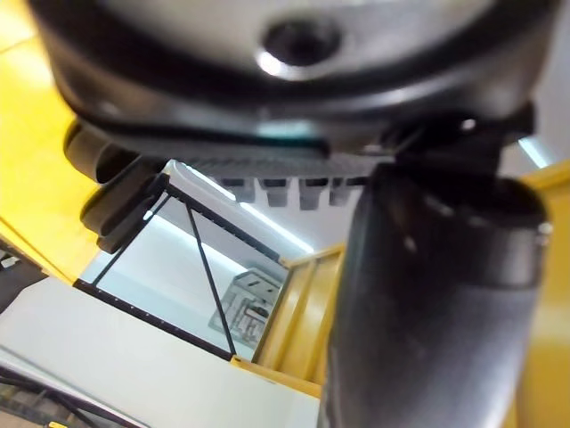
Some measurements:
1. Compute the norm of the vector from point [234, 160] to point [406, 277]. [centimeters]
4.5 cm.
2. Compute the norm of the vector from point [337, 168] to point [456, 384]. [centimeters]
5.6 cm.
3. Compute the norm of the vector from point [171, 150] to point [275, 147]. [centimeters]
2.3 cm.
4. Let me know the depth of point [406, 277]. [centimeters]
5.0 cm.
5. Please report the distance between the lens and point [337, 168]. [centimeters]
7.6 cm.
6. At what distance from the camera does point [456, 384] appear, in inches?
1.9 in.
